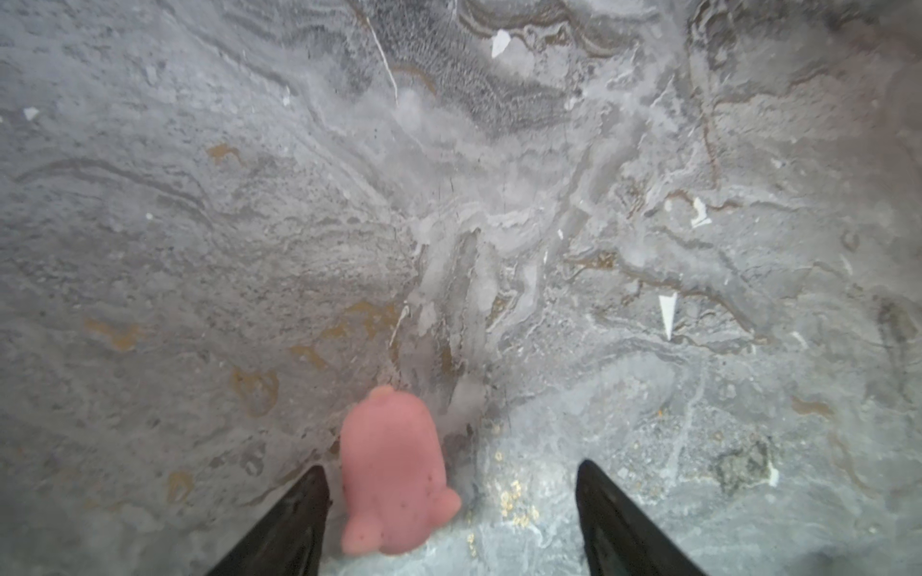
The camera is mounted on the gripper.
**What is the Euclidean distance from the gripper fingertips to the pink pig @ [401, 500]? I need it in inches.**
0.6 inches.

